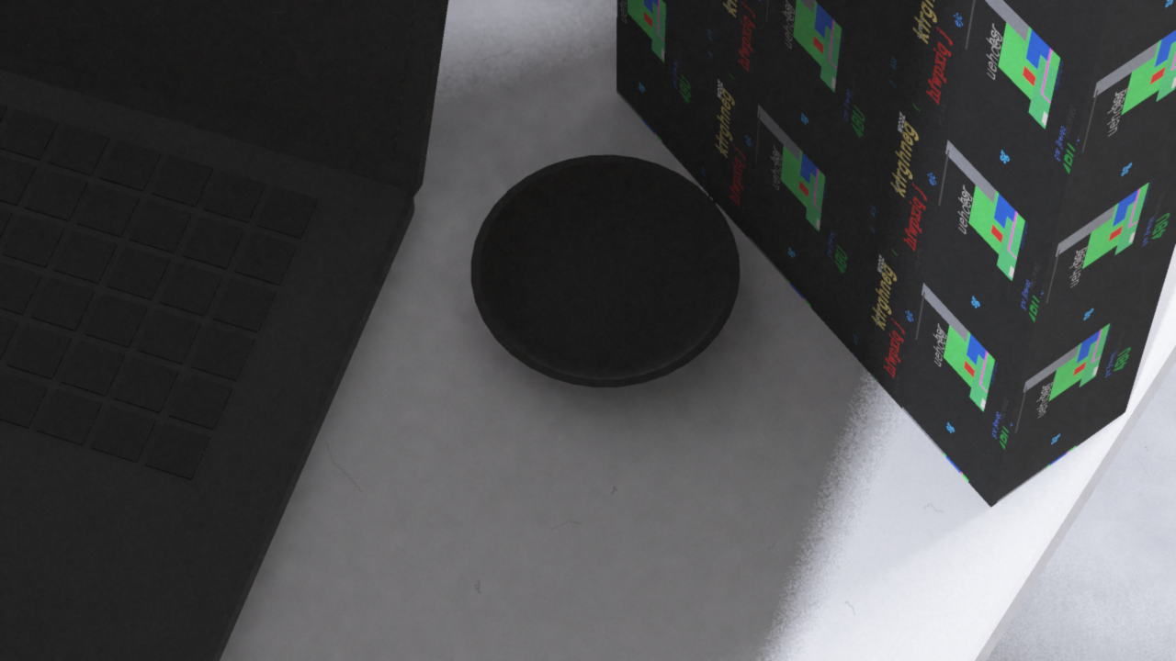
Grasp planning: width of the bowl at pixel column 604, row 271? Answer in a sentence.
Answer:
A gripper closing on the bowl at pixel column 604, row 271 needs an opening of about 8.8 cm.
